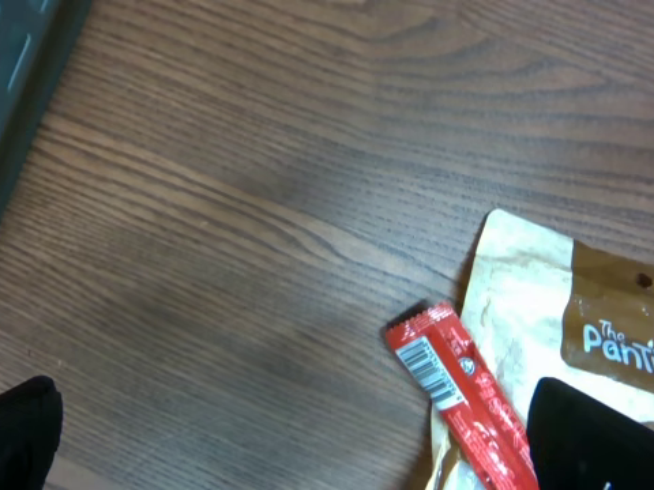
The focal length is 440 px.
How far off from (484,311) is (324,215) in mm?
88

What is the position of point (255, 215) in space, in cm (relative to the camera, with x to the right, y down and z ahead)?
(-3.7, -1.5, 22.3)

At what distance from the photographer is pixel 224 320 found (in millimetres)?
219

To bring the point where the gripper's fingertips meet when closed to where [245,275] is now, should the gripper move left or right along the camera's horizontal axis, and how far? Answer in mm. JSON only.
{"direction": "left", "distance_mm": 32}

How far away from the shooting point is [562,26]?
0.784 ft

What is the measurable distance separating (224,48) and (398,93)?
0.308ft

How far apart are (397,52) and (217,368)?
186 mm

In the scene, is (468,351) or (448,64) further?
(448,64)

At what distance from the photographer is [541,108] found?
23.5 centimetres

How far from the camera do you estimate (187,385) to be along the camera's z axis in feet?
0.707

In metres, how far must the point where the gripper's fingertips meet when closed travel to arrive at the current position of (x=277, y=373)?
0.128

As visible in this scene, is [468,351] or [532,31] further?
[532,31]

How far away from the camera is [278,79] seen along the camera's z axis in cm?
22.8

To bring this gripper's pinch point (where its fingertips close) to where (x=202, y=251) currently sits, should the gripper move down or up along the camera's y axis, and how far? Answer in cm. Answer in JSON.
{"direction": "up", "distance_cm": 3.1}

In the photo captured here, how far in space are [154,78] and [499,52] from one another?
18.0 cm

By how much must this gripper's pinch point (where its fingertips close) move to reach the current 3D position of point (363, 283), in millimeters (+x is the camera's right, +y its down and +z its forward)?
(27, -15, 129)

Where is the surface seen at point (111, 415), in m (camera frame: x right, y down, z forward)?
(-0.109, 0.086, 0.212)

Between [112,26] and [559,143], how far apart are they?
240 mm

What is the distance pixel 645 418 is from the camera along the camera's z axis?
199 millimetres

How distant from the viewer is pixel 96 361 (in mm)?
214

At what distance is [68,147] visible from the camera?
219mm

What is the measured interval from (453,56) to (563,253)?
0.374 ft

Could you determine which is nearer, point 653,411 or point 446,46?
point 653,411

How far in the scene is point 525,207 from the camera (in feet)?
0.758

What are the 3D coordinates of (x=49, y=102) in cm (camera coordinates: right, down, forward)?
(-14.6, -7.5, 22.0)
